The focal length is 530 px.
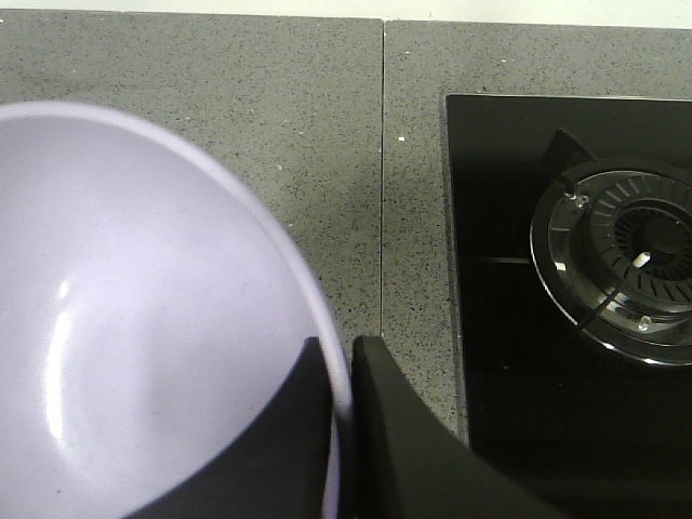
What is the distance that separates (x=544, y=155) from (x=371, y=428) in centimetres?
41.3

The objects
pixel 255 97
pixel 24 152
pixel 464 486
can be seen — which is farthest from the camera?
pixel 255 97

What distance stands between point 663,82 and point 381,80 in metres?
0.278

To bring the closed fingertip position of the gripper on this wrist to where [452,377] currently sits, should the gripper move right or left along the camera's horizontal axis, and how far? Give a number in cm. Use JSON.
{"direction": "right", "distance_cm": 7.6}

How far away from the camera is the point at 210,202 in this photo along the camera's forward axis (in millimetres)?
137

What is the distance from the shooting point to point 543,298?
1.359ft

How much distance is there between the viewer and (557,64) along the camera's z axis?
0.545 metres

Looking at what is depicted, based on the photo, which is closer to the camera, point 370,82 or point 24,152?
point 24,152

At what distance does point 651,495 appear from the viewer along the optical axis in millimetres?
349

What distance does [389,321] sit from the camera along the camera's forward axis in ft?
1.344

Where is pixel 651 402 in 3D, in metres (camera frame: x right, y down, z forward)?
(0.213, 0.112, 0.378)

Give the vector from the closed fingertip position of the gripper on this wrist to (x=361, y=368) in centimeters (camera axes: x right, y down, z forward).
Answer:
(0.3, -0.7, -2.0)

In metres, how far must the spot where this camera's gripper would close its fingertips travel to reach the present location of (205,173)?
0.058

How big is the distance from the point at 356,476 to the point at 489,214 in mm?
378

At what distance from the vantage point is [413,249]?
1.446 ft

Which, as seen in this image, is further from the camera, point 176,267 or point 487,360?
point 487,360

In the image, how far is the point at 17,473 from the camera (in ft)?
0.480

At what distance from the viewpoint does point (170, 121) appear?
1.659 ft

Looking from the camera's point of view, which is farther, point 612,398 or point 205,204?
point 612,398

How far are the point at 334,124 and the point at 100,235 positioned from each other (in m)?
0.374

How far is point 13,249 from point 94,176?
0.112 feet

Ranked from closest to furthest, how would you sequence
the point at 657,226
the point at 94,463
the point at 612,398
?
the point at 94,463 < the point at 612,398 < the point at 657,226

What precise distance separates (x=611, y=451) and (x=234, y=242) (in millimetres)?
334

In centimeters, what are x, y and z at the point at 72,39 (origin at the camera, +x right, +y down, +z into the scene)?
(-28.8, -21.4, 56.1)

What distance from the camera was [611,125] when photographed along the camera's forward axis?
497mm

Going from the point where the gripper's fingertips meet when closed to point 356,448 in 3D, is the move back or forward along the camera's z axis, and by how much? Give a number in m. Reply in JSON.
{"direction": "back", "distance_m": 0.021}

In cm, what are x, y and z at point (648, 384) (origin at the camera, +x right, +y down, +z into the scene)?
(21.4, 10.0, 38.4)
